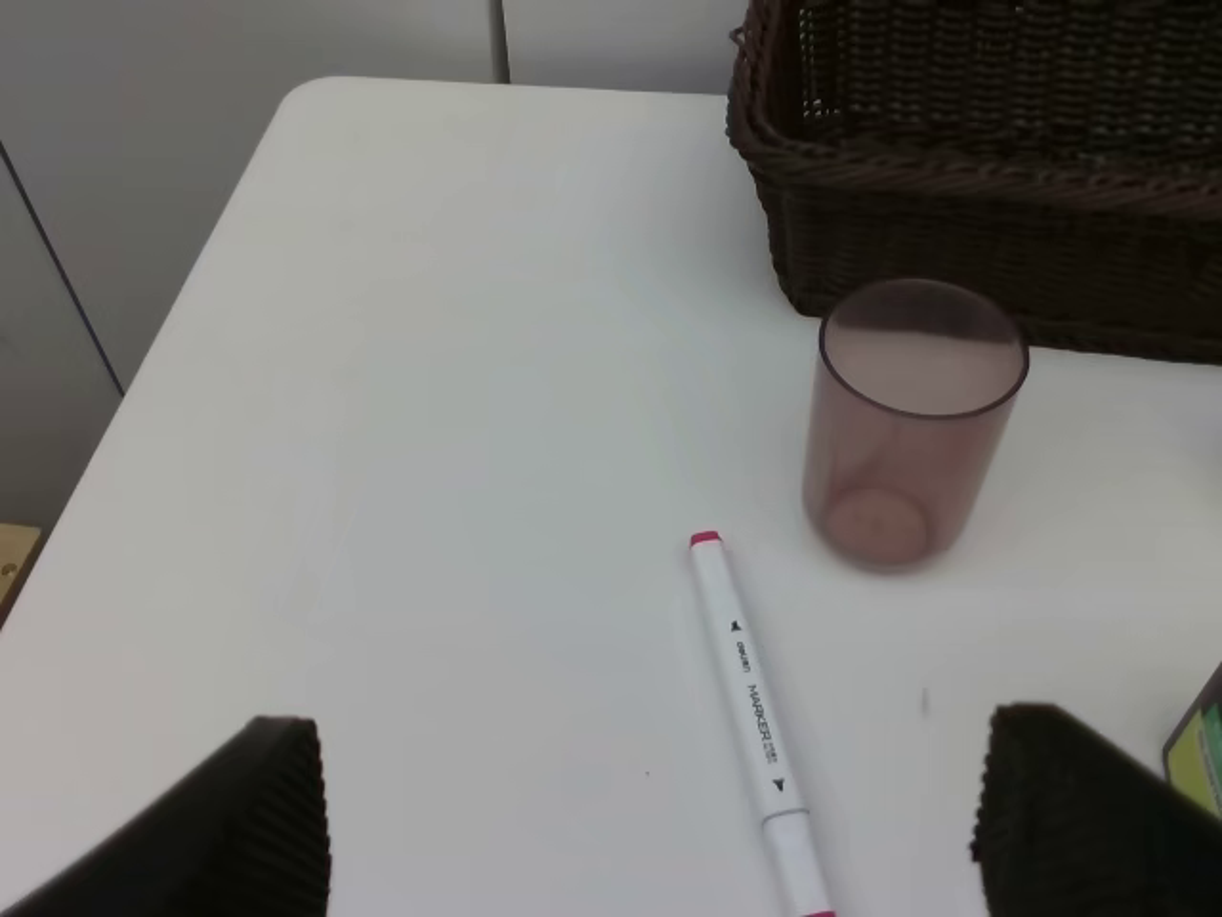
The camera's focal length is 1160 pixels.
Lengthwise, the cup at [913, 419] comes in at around 0.101 metres.
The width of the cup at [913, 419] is 0.059 metres.
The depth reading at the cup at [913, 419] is 0.339 metres.
